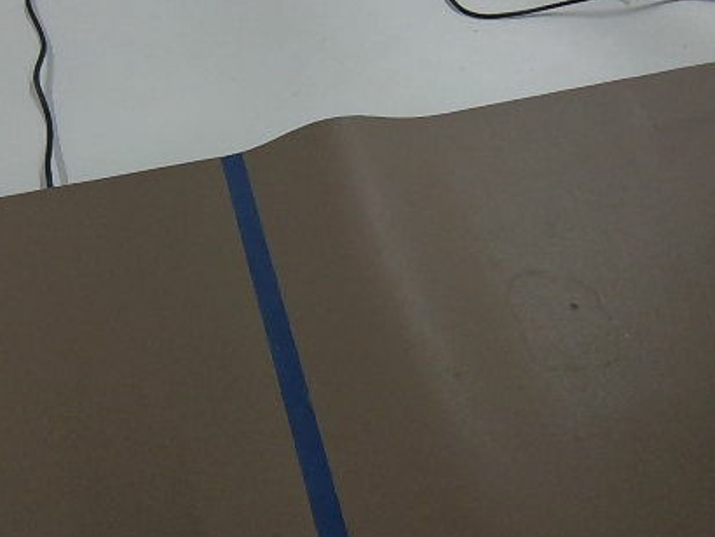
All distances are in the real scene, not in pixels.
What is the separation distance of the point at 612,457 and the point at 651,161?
0.15 m

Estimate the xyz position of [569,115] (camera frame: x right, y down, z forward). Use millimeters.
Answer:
(104, -75, 397)

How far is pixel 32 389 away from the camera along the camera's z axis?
30.7cm

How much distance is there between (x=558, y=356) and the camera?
325mm

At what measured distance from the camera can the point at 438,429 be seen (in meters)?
0.30

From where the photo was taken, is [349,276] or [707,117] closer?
[349,276]

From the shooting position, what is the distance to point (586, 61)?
57.3 cm

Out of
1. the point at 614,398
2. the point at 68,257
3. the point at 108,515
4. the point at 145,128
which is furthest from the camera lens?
the point at 145,128

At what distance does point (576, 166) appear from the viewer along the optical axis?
379 mm

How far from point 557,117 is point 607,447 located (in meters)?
0.17

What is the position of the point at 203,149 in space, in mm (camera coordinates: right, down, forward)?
(-98, -76, 513)

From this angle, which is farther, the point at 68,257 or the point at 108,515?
the point at 68,257

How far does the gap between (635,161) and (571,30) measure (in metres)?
0.24

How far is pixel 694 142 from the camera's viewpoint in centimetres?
39.1

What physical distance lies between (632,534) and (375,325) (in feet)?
0.39

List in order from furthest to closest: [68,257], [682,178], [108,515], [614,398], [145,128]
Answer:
[145,128]
[682,178]
[68,257]
[614,398]
[108,515]

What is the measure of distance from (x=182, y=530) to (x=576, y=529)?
0.14 meters

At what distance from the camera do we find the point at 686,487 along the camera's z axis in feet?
0.98

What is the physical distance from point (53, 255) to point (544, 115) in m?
0.24

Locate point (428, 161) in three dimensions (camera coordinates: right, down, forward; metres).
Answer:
(0.033, -0.050, 0.377)

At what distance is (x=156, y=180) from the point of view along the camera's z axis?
14.33 inches

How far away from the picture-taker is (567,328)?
0.33 meters

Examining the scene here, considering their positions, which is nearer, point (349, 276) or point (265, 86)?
point (349, 276)
